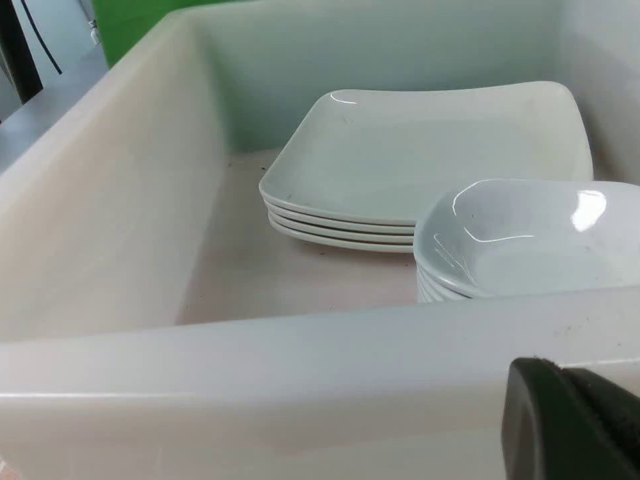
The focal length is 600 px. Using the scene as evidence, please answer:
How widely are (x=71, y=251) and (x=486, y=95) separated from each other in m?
0.393

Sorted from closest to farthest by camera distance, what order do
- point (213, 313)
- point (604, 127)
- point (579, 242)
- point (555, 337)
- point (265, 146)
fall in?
point (555, 337) → point (579, 242) → point (213, 313) → point (604, 127) → point (265, 146)

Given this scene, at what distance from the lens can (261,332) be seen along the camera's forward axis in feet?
0.506

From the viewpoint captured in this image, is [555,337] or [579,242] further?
[579,242]

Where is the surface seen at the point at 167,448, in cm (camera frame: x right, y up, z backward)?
(-3.9, -5.4, -15.5)

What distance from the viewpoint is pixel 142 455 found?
0.159 m

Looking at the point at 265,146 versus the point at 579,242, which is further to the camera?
the point at 265,146

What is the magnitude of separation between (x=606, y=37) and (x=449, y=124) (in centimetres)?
14.0

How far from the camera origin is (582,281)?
0.963 feet

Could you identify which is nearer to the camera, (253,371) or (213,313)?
(253,371)

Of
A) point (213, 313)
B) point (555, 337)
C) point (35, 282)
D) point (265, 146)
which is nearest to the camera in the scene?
point (555, 337)

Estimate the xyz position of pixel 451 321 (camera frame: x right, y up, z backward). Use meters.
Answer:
(0.033, -0.020, -0.149)

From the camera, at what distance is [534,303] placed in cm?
15.1

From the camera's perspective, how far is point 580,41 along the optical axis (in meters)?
0.536

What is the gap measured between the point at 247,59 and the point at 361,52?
11.0cm

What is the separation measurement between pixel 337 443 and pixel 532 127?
1.360 feet

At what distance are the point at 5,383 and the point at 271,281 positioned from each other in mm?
271

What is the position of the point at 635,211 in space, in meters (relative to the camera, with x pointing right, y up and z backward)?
(0.162, 0.015, -0.307)

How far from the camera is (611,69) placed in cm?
48.3

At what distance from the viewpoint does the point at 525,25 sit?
0.566 m

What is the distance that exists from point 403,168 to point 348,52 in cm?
16.6

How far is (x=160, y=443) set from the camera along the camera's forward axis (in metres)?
0.153

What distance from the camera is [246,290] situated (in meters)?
0.414
